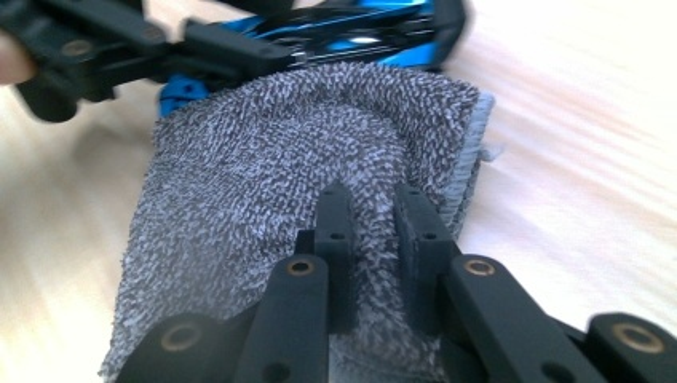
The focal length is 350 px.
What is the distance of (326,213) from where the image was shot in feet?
0.26

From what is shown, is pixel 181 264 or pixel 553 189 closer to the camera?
pixel 181 264

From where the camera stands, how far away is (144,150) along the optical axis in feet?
0.62

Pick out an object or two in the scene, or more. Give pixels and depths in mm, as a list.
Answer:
- cloth [264,200]: 94 mm
- car [352,40]: 141 mm

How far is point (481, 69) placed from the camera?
15.5 centimetres

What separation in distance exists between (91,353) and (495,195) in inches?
6.98

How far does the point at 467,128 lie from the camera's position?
0.09 m

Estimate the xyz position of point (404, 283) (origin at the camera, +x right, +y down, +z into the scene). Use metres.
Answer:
(0.014, 0.020, 0.074)

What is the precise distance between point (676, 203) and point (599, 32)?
0.08 meters

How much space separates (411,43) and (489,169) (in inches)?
2.28

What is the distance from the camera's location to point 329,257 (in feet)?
0.23

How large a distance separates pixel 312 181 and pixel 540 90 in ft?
0.36

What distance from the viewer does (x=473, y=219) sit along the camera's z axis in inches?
5.04

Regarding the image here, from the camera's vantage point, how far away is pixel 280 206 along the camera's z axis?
0.09 m

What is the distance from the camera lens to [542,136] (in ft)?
0.44

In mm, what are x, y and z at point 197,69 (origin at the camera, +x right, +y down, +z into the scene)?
(-51, -44, 125)

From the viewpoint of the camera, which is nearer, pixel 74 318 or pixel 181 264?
pixel 181 264

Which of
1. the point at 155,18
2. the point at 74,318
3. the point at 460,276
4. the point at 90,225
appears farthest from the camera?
the point at 155,18
